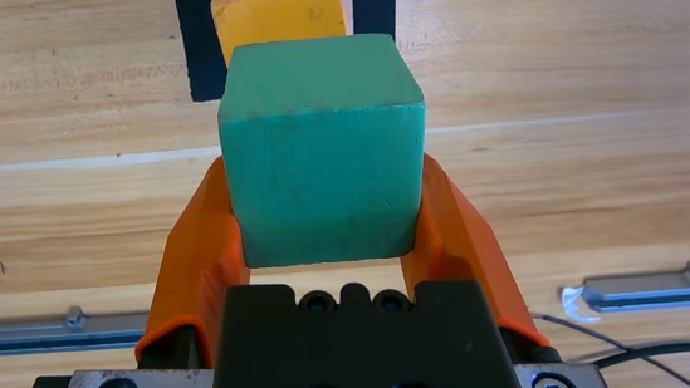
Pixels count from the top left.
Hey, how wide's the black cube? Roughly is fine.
I don't see the black cube anywhere in the frame.
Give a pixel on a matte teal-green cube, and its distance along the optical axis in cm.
<323, 152>, 10 cm
